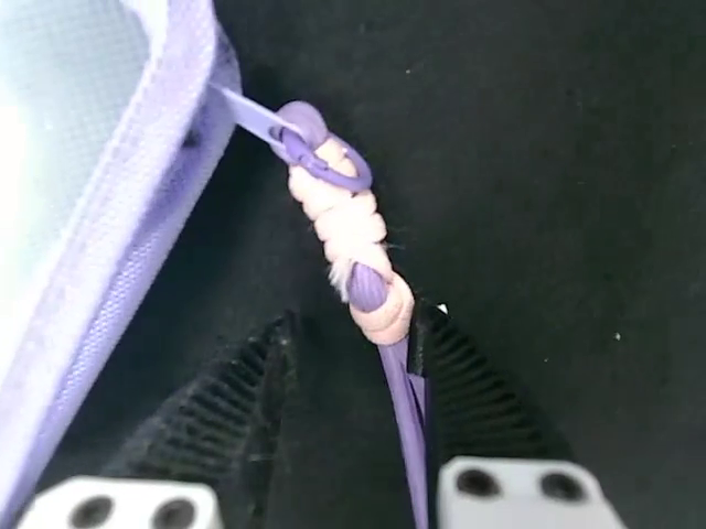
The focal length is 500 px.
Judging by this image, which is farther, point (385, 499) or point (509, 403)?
point (385, 499)

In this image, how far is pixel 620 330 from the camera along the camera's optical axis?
156 mm

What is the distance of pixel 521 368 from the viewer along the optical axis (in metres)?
0.154

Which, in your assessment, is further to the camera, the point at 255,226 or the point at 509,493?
the point at 255,226

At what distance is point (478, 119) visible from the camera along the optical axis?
0.423 feet

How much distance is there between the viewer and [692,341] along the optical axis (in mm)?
160

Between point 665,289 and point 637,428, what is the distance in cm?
4.8

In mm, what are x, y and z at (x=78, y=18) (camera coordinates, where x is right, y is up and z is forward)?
(-60, 54, 111)

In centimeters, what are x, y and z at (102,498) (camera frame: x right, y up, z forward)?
(-3.7, -3.6, 7.6)

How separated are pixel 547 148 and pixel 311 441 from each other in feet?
0.350

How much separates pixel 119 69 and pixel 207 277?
2.10 inches

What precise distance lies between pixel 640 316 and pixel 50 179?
0.170 m

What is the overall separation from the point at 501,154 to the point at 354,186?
4.3cm

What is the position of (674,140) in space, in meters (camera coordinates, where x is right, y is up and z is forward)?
(0.093, 0.034, 0.143)

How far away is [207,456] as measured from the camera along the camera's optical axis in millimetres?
88

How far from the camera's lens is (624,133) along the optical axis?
0.140 metres

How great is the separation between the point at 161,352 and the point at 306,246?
0.048 m

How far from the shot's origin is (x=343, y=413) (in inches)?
5.85

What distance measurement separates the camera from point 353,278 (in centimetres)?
12.1

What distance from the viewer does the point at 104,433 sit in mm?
138
